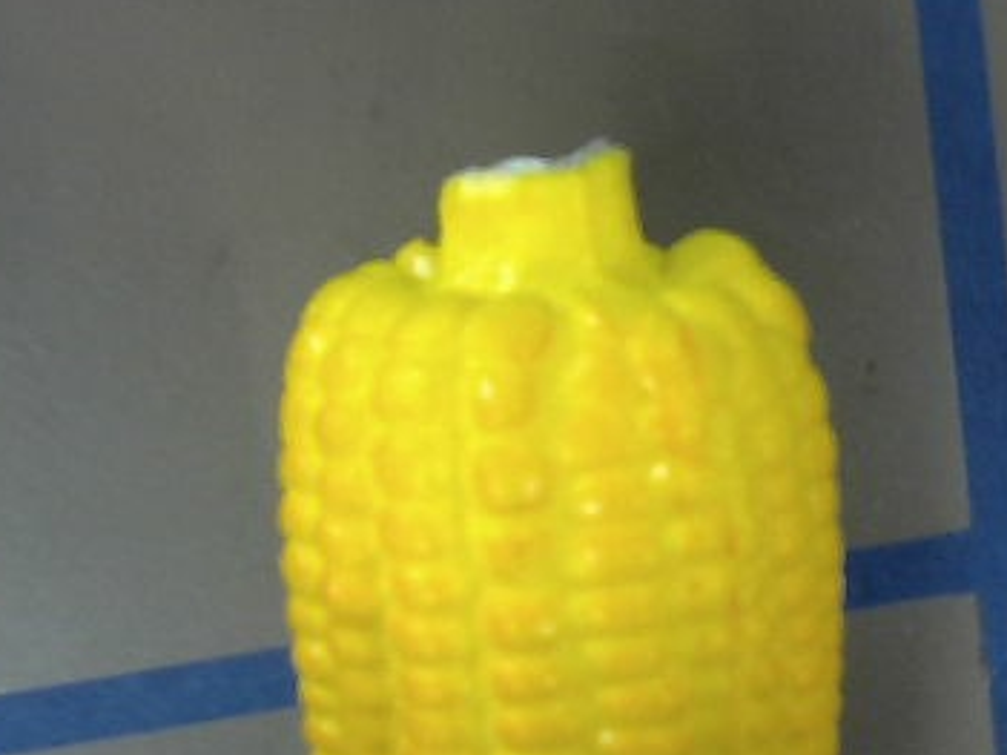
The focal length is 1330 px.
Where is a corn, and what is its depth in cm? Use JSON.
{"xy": [563, 509], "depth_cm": 10.1}
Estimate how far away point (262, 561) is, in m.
0.207
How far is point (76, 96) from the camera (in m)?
0.194
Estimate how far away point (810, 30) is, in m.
0.198
